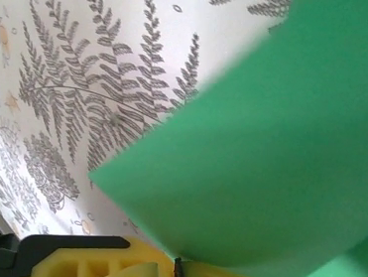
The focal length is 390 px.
Q: Could you check which is nearer to the camera, the table at pixel column 93, row 42 or point column 69, row 205?
A: table at pixel column 93, row 42
Q: Could you check which is nearer to the camera, point column 106, row 32 or point column 248, row 253?
A: point column 248, row 253
Q: Could you check which is nearer to the camera, point column 280, row 176 or point column 338, row 273?
A: point column 280, row 176
Q: Find the depth of point column 221, row 213. Give it in millimetres. Digits only.
A: 83
Q: From the camera, how far is point column 279, row 162, in millimetres? Digits only.
A: 78
Q: Tell me the distance between point column 106, row 32 and point column 279, row 162. Give it in millimetres. Digits only.
A: 91
